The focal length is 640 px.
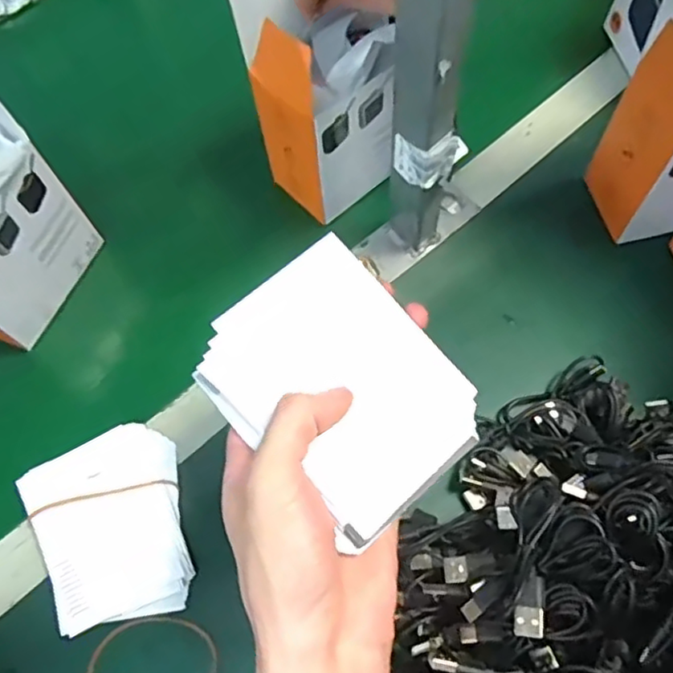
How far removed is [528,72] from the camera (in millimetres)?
740

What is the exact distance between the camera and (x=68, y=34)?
638 millimetres

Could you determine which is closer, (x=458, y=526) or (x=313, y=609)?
(x=313, y=609)

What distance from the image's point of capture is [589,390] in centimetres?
40.0

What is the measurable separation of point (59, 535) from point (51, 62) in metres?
0.492

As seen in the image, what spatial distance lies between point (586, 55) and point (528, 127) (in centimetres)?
26.7

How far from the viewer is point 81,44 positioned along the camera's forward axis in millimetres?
657

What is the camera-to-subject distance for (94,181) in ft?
2.488

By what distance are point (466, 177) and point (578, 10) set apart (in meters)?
0.319

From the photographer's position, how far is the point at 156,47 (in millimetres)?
713

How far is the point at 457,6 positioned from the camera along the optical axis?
10.85 inches

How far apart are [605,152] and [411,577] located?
12.33 inches

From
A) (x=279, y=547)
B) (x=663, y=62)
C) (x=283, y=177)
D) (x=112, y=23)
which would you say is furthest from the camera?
(x=112, y=23)

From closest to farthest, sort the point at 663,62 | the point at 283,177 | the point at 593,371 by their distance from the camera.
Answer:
the point at 663,62
the point at 593,371
the point at 283,177

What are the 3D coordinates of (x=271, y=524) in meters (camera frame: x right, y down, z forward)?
(-0.024, 0.070, 0.237)

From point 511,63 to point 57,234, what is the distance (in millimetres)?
554

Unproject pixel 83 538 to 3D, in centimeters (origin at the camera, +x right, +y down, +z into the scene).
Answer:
(-14.9, 12.0, 37.7)

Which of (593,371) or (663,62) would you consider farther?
(593,371)

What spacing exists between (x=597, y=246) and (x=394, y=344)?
249 mm

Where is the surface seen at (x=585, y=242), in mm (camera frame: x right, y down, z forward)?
(183, -69, 467)

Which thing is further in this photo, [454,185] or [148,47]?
[148,47]

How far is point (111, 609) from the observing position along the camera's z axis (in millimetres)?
364

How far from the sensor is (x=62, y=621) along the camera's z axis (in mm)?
357
